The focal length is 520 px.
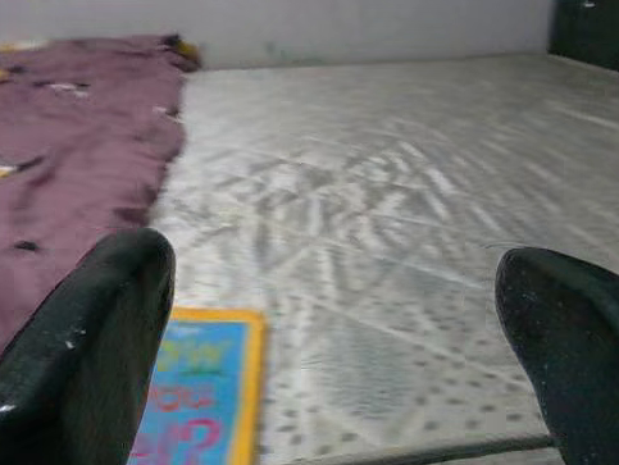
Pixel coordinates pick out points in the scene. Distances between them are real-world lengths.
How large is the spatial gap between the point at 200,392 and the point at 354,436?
10.5 cm

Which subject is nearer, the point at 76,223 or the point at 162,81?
the point at 76,223

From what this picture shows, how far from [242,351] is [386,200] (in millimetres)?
318

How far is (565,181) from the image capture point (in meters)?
0.692

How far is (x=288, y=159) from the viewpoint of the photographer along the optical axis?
0.776 metres

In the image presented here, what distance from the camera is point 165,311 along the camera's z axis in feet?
0.325

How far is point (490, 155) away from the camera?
781 mm

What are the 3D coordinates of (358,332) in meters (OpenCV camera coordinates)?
(0.039, 0.080, 0.416)

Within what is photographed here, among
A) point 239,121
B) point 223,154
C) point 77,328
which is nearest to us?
point 77,328

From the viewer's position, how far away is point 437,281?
1.564 ft

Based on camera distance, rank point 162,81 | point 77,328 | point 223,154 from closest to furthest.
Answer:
point 77,328 → point 223,154 → point 162,81

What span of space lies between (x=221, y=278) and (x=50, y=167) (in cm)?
36.2

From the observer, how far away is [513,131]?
35.07 inches

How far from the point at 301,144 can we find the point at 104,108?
40.8cm

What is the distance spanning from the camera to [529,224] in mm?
575

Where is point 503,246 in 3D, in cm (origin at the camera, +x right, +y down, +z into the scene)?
(19.7, 1.4, 53.0)

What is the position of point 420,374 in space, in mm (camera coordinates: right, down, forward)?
(80, 102, 373)

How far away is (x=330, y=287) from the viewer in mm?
474

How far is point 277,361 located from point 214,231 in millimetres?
228

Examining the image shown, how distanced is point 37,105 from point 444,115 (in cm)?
77.8

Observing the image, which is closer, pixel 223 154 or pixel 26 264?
pixel 26 264

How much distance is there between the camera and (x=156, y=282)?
0.300ft

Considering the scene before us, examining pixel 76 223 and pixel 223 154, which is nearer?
pixel 76 223
